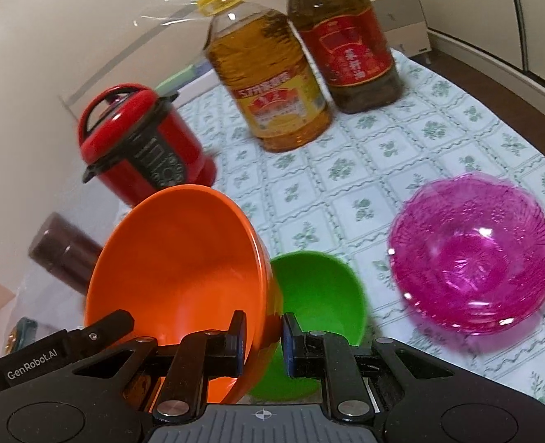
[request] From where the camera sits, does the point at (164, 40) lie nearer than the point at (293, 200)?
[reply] No
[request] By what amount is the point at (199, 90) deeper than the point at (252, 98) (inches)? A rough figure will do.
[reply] 24 in
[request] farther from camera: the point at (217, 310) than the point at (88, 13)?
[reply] No
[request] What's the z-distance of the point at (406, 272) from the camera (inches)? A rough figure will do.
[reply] 11 in
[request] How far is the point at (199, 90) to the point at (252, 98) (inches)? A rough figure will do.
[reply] 29 in
